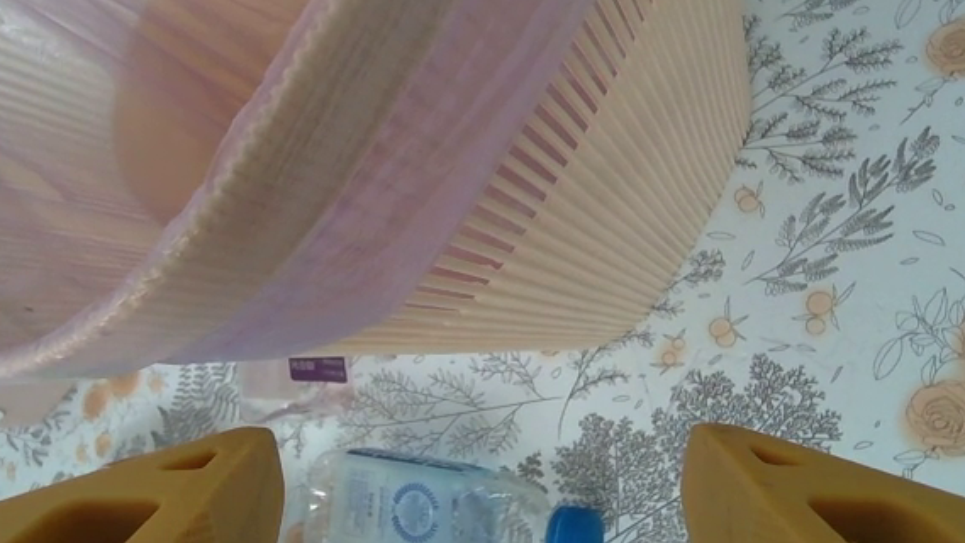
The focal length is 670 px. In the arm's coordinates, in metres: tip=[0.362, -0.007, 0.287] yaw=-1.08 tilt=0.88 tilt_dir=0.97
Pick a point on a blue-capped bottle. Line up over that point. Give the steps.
Blue-capped bottle: pixel (428, 513)
Where the gripper would land: (758, 429)
Offset right in the picture ≈ -0.151 m
Offset up in the picture ≈ -0.039 m
Picture right, in the arm's axes = (cos(yaw), sin(yaw)) = (cos(-1.08), sin(-1.08)) = (0.471, -0.882)
Picture up, in the arm's axes = (-sin(yaw), cos(yaw)) = (0.882, 0.471)
Move = offset right × picture right + offset up × picture up = -0.151 × (0.471, -0.882) + (-0.039) × (0.882, 0.471) = (-0.106, 0.115) m
Goal = tip + move = (0.362, -0.007) + (-0.106, 0.115) = (0.256, 0.108) m
Length of the move = √((-0.106)² + 0.115²) = 0.156 m
Lined up before the move (within 0.02 m)? 0.156 ≥ 0.02, so no
